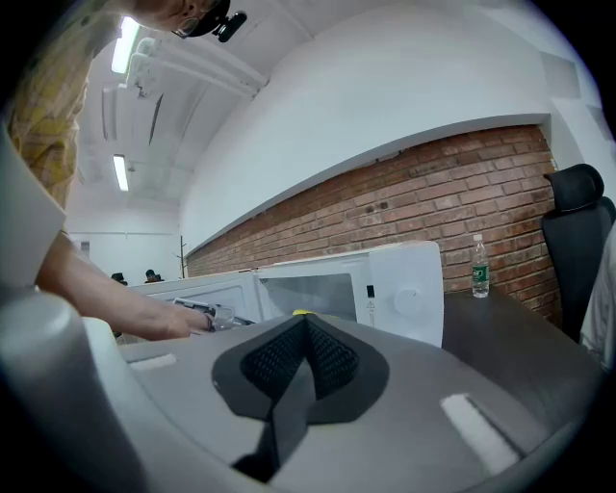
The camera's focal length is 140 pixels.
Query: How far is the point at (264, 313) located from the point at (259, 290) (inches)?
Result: 2.9 inches
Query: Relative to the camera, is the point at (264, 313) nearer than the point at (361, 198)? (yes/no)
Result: yes
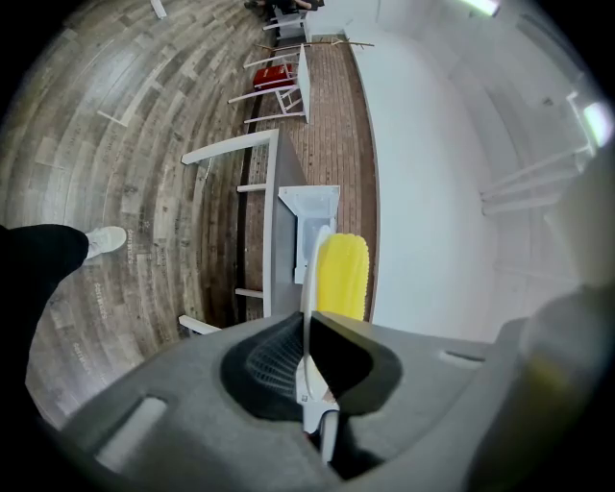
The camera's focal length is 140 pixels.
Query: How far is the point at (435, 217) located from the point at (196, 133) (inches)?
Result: 84.9 inches
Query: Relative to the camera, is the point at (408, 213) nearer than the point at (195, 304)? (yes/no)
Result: no
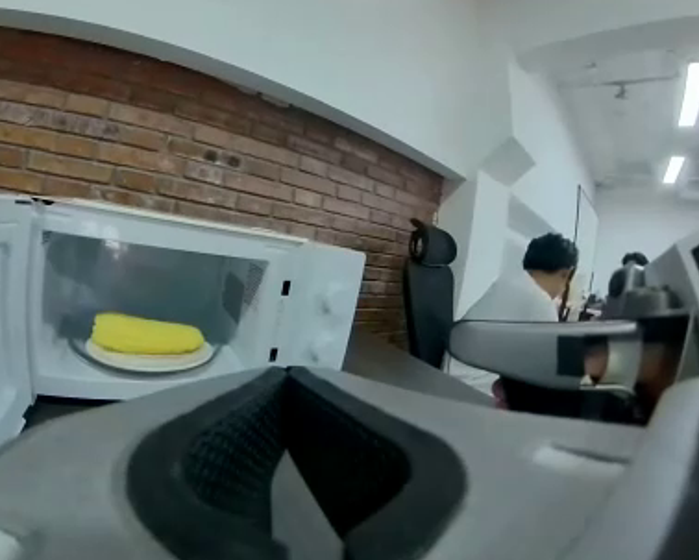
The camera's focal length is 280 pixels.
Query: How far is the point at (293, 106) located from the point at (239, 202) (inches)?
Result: 14.8 inches
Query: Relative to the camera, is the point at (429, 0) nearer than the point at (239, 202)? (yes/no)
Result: no
